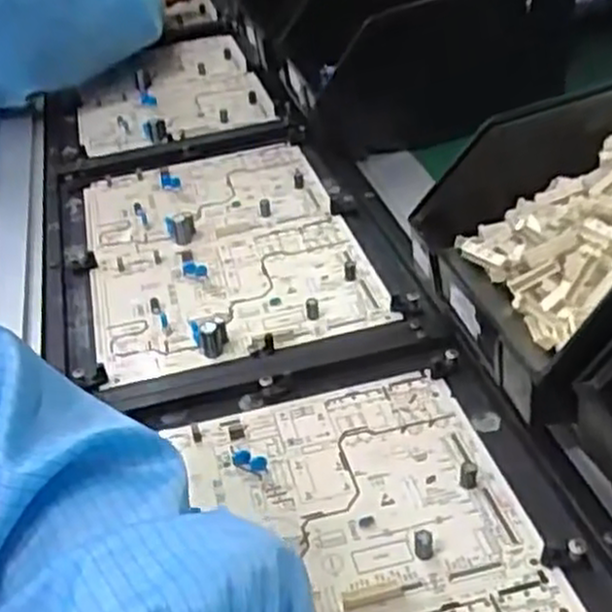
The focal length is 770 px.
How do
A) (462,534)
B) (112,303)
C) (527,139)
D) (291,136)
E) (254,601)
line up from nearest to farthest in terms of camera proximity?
(254,601)
(462,534)
(527,139)
(112,303)
(291,136)

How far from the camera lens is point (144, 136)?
0.77 m

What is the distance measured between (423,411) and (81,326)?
244mm

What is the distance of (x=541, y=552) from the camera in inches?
14.01

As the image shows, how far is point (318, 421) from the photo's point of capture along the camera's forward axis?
438mm

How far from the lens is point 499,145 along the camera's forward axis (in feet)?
1.51

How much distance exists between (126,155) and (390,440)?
42.9 centimetres

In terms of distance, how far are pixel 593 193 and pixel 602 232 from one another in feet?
0.09

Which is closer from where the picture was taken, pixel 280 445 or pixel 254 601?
pixel 254 601

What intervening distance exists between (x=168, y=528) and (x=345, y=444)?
0.634ft

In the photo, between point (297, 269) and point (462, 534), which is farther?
point (297, 269)

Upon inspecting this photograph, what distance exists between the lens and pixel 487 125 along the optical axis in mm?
439

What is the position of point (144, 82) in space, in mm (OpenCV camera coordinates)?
(-188, -258, 900)

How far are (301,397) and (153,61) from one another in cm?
62.6

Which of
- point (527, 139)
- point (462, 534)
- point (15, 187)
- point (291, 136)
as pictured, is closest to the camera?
point (462, 534)

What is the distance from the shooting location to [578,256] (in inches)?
16.70

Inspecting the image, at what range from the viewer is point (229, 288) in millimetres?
558

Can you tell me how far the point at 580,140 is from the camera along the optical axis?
0.48 meters

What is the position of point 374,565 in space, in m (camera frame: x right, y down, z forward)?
(0.032, 0.122, 0.358)

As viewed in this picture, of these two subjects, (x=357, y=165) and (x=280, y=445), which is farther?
(x=357, y=165)

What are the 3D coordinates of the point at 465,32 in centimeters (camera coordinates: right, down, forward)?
(13.3, -22.8, 67.2)

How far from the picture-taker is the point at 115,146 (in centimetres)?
76.6

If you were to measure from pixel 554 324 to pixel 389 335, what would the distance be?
115 mm
